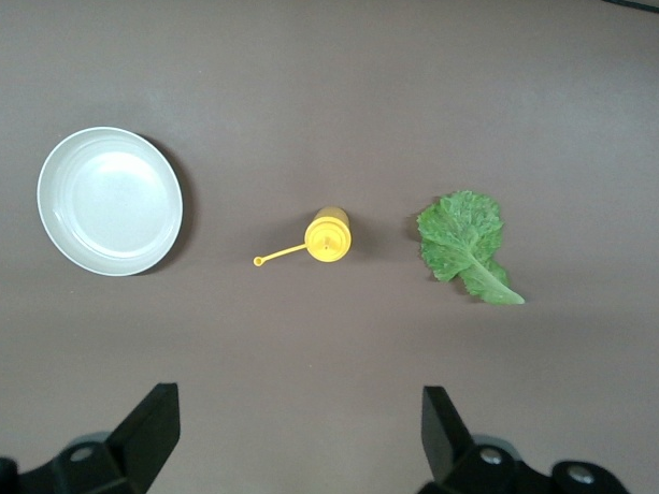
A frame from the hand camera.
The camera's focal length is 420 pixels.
Prompt: I'd like the distance from the camera to the lettuce at [460, 234].
Response: Approx. 21.4 inches.

Prompt: I'd like the distance from the camera to the spot at pixel [224, 397].
Response: Approx. 24.4 inches.

Prompt: I'd like the distance from the camera to the spot at pixel [118, 394].
Response: Approx. 24.7 inches.

Prompt: I'd like the distance from the camera to the spot at pixel [260, 200].
Response: Approx. 22.4 inches.

Prompt: I'd like the distance from the camera to the spot at pixel [151, 170].
Response: Approx. 22.0 inches.

Prompt: I'd like the distance from the camera to the spot at pixel [84, 289].
Response: Approx. 23.7 inches.

Prompt: depth from camera for the spot at pixel [180, 112]
Response: Approx. 21.8 inches.

